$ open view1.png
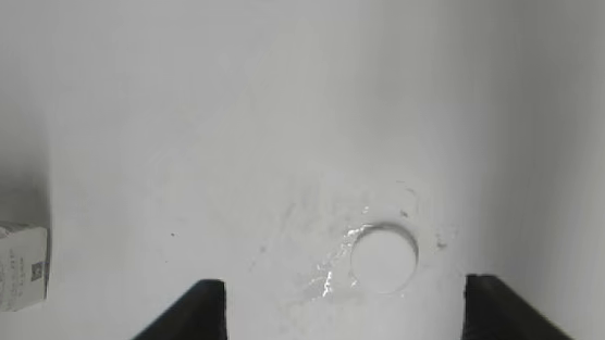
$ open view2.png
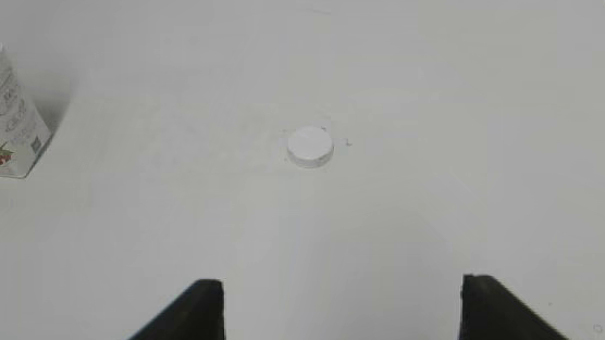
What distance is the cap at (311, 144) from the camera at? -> 0.461 metres
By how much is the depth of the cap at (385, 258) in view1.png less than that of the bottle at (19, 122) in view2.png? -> 0.088 metres
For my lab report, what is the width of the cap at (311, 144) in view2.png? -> 0.040 metres
